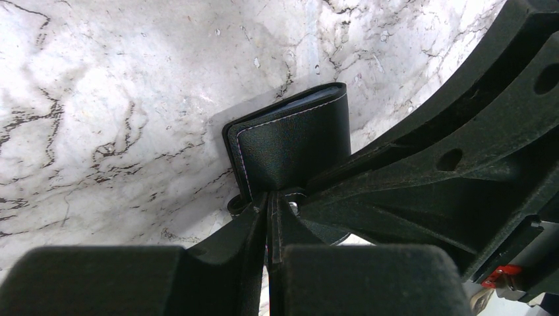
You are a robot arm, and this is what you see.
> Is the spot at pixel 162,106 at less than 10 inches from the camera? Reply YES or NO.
YES
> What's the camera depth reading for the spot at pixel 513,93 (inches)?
3.2
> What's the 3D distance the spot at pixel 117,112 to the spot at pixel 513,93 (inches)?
5.3
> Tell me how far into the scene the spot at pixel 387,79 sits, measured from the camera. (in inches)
8.1
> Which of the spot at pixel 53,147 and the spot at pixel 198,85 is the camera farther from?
spot at pixel 198,85
